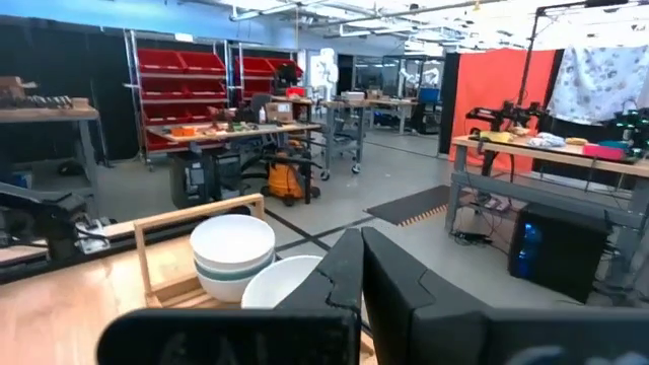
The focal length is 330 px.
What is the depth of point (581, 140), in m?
2.245
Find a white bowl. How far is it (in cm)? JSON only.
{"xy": [233, 238], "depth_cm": 62.4}
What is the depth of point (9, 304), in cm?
59.9
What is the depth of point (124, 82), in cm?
392.9
